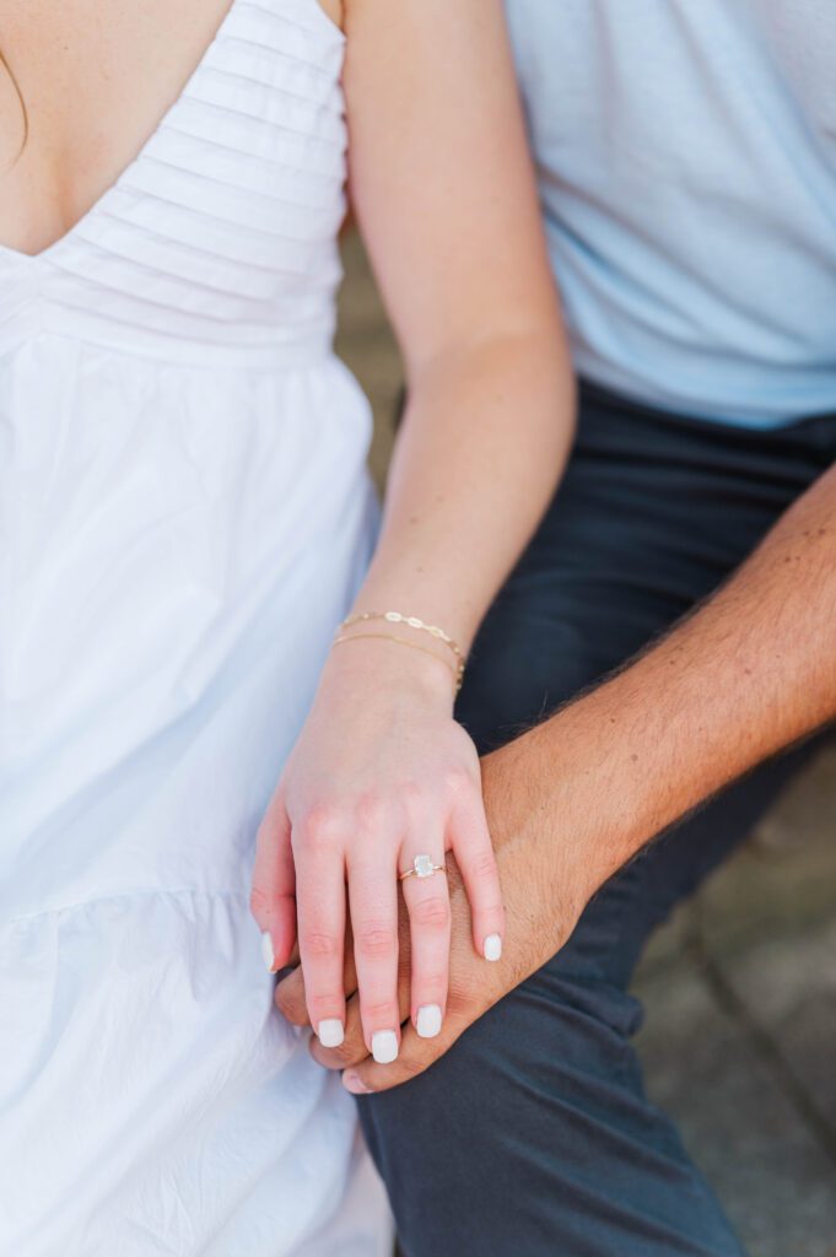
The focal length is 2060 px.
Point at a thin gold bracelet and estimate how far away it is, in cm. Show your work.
Pixel: (409, 645)
Edges: (334, 637), (463, 670)
Span in the image = √((463 - 334)² + (670 - 637)²) = 133 px
Real span ≈ 5.8 cm
Depth = focal length · real span / span in the image = 2060 · 5.8 / 133 = 89.8 cm
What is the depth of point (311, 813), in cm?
81.1
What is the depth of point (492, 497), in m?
0.945
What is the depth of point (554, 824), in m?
0.836
